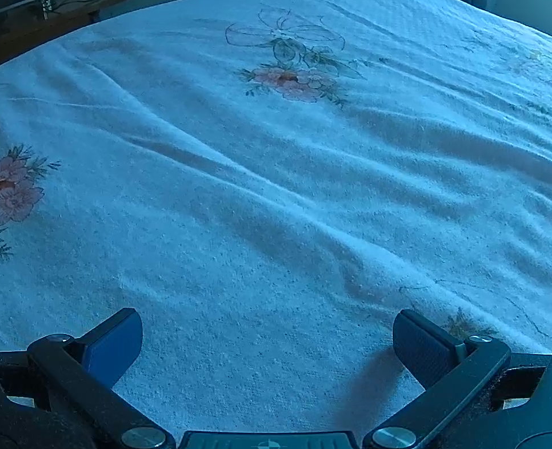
- How far from the camera would you say the spot at (7,346) is (inches)?
- 5.6 inches
- What's the distance from my viewpoint to the spot at (114,177) (inches)?
- 8.7 inches
- Work out how far the spot at (193,266) is from the camera's viewpoint. In inches, please.
- 7.2 inches
